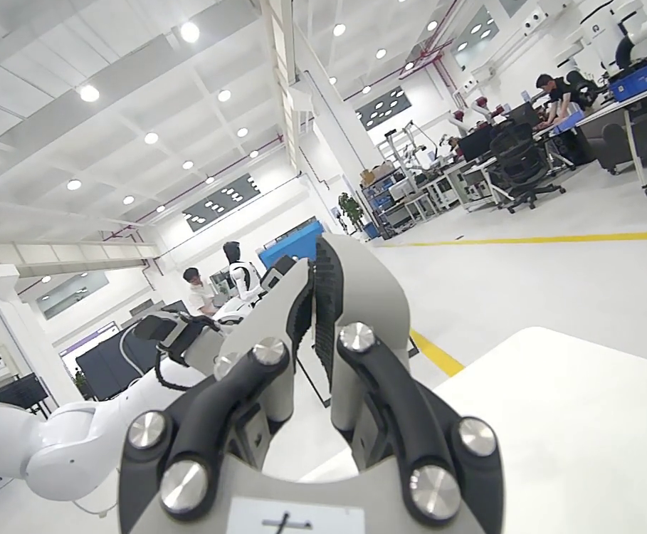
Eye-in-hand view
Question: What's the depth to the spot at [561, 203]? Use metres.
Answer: 3.66 metres

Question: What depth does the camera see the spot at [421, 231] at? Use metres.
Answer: 6.38 metres

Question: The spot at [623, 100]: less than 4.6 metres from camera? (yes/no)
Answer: yes

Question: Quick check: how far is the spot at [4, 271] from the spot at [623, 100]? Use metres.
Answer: 7.18 metres

